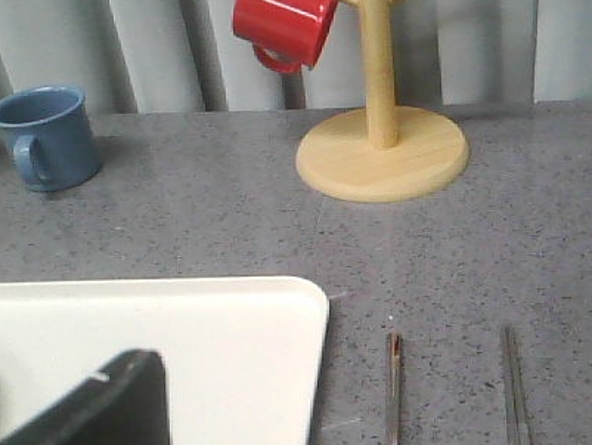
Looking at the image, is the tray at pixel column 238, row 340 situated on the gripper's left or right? Left, I think.
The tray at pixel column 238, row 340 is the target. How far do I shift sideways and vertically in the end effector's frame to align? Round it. It's 10 cm to the left and 17 cm down.
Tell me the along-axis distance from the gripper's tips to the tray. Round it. That'd be 29 cm.
